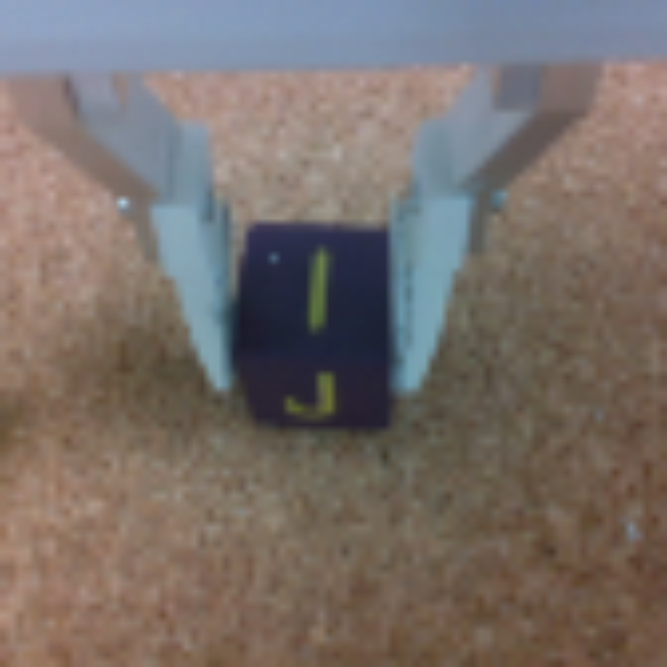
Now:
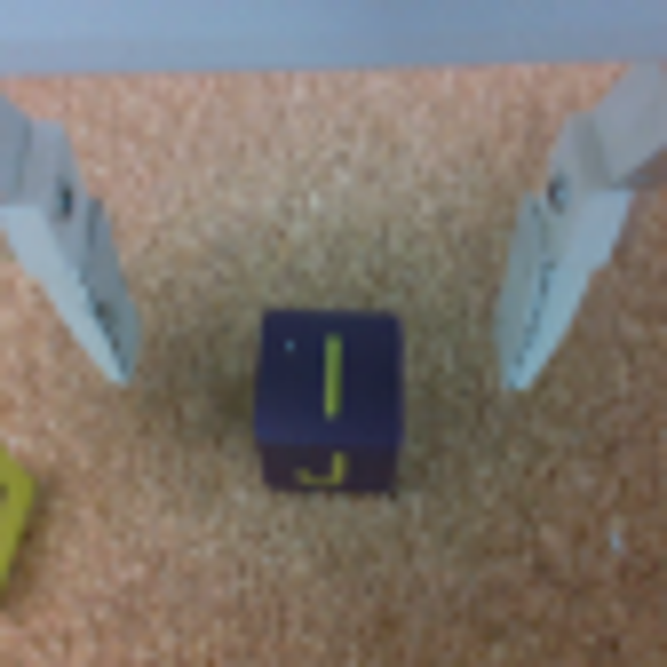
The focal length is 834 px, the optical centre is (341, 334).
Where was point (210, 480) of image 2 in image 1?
[187, 421]
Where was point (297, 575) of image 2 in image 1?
[269, 527]
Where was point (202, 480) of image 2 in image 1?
[178, 421]
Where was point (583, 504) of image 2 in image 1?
[598, 485]
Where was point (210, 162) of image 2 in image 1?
[230, 108]
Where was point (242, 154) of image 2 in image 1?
[264, 103]
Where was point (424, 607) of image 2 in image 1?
[406, 578]
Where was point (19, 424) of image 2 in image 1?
out of view
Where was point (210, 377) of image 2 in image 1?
hidden
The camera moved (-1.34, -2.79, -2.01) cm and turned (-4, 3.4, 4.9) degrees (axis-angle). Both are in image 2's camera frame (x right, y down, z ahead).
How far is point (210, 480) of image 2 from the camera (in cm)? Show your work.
In image 1: (187, 421)
Lens distortion: small
Corrected for the turn = (187, 421) rotated by (4, -3.4, -4.9) degrees = (142, 378)
Disparity in y = 378 - 480 = -102 px
Pixels from centre = 378 - 334 = 44 px
Depth = (focal length * move down - pixels from centre * move ahead) / disparity = (834 * (-2.79) - 44 * (-2.01)) / (-102) = (-2326.86 - (-88.44)) / (-102) = -2238.42 / (-102) = 21.9 cm
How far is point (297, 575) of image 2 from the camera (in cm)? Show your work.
In image 1: (269, 527)
Lens distortion: small
Corrected for the turn = (269, 527) rotated by (4, -3.4, -4.9) degrees = (234, 475)
Disparity in y = 475 - 575 = -100 px
Pixels from centre = 475 - 334 = 141 px
Depth = (focal length * move down - pixels from centre * move ahead) / disparity = (834 * (-2.79) - 141 * (-2.01)) / (-100) = (-2326.86 - (-283.41)) / (-100) = -2043.45 / (-100) = 20.4 cm
